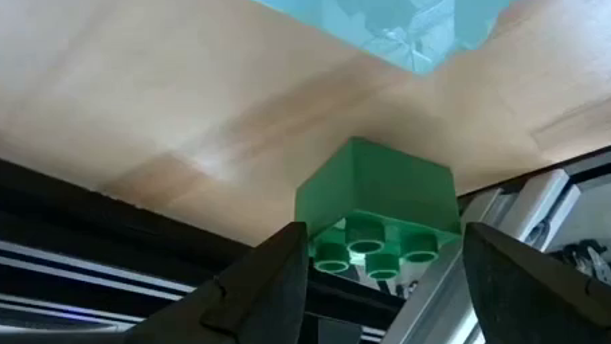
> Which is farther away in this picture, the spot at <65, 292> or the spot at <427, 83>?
the spot at <65, 292>
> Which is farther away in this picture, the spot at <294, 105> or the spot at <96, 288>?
the spot at <96, 288>
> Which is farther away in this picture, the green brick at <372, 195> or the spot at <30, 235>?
the spot at <30, 235>
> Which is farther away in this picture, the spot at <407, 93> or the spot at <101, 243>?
the spot at <101, 243>
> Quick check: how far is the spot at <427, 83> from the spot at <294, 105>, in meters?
0.029 m
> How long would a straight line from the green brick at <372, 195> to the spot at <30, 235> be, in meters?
0.091 m
